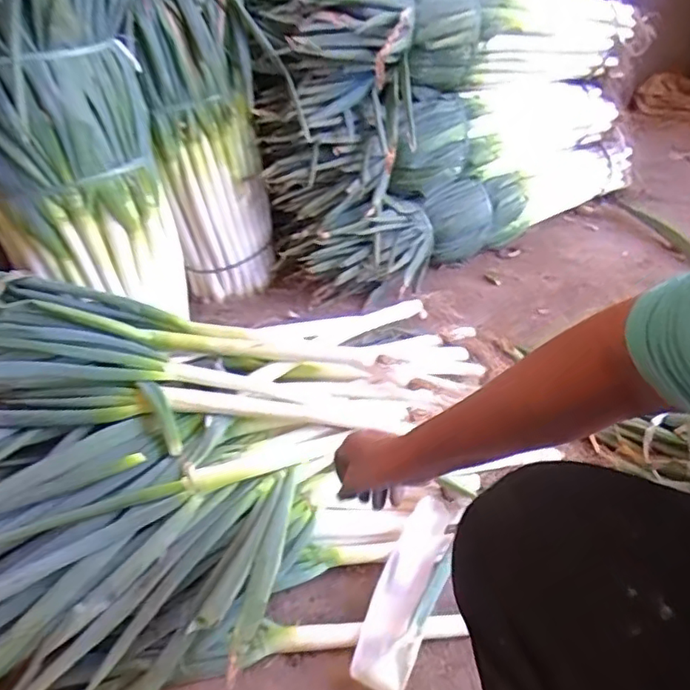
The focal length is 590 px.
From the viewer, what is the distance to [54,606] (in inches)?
25.82

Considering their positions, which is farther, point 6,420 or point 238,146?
point 238,146

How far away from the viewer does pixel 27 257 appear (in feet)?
2.799

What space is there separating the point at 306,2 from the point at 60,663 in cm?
101.4

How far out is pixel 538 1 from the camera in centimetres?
116.5

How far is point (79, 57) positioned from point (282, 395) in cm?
50.3

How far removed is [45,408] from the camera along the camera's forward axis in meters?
0.781

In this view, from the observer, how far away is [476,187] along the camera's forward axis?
1.249m

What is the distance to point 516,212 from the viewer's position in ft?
4.214

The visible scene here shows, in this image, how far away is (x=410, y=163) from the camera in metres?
1.163

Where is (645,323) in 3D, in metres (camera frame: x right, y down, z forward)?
(0.177, -0.013, 0.349)

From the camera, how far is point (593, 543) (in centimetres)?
31.4

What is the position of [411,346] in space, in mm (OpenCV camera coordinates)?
(104, 2, 929)

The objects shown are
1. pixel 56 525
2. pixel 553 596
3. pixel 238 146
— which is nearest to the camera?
pixel 553 596

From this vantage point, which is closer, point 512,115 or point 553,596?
point 553,596

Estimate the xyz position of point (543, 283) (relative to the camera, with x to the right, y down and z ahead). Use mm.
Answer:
(411, -128, 1230)

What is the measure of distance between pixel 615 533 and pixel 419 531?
0.476 metres

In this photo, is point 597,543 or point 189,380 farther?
point 189,380

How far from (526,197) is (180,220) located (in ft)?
2.385

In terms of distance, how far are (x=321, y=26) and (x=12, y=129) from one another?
54.0 cm

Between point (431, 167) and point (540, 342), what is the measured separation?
1.345ft

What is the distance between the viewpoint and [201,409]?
77.7 centimetres

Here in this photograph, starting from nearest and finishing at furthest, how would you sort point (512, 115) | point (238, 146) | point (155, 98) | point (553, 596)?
1. point (553, 596)
2. point (155, 98)
3. point (238, 146)
4. point (512, 115)
